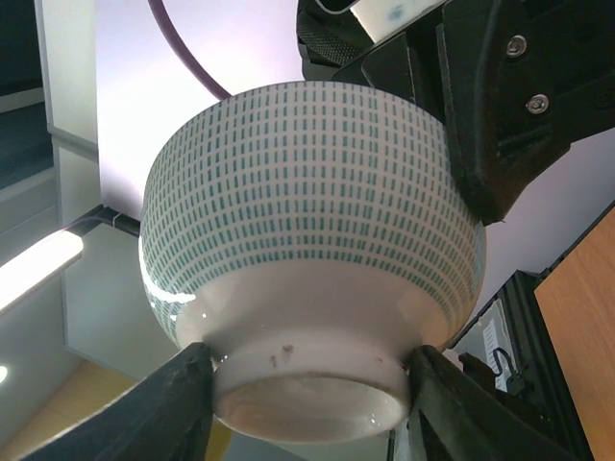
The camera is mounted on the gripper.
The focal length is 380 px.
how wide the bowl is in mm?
82 millimetres

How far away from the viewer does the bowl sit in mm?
76 millimetres

